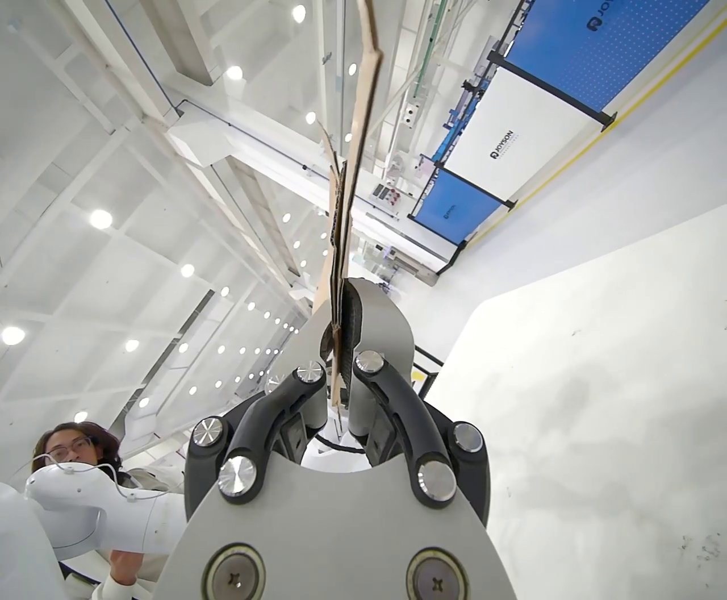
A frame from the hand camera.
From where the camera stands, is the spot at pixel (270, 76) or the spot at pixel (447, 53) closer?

The spot at pixel (270, 76).

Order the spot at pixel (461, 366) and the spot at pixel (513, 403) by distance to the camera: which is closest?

The spot at pixel (513, 403).

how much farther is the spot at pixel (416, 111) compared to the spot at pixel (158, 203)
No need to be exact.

1.8 metres.

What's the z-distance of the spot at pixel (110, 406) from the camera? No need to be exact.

4.5 metres.

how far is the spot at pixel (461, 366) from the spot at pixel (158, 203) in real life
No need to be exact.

4.2 metres.

